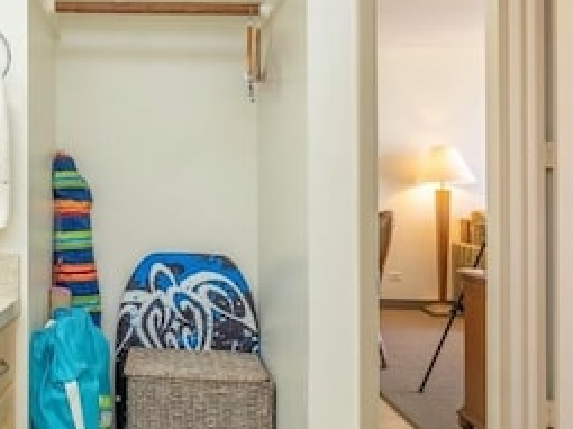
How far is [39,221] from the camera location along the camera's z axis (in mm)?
1790

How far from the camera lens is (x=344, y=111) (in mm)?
1554

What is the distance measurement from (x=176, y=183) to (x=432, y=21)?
4.27m

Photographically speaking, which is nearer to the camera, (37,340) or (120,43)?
(37,340)

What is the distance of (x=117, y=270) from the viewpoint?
223 centimetres

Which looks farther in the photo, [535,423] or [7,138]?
[535,423]

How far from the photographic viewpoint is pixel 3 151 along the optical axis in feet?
5.14

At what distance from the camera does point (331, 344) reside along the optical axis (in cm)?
155

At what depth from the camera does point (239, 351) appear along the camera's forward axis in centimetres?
219

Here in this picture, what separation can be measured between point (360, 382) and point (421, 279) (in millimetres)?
6057

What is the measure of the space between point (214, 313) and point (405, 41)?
5.22 metres

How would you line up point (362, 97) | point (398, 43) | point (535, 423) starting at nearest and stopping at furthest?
point (362, 97), point (535, 423), point (398, 43)

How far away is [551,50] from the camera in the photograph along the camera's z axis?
2644mm

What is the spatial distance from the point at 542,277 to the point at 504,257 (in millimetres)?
144

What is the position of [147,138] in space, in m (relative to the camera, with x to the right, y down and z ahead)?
(-0.52, -0.28, 2.24)

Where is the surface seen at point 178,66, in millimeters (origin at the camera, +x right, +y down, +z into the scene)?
(-404, -544, 2258)

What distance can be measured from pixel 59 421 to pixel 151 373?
12.8 inches

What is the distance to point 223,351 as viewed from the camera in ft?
7.14

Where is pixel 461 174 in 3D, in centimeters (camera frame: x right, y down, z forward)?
(168, -41, 716)

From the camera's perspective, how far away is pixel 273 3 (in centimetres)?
189

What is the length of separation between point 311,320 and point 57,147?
3.88 feet

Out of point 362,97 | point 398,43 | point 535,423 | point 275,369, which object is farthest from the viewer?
point 398,43

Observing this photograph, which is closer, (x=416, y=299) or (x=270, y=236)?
(x=270, y=236)
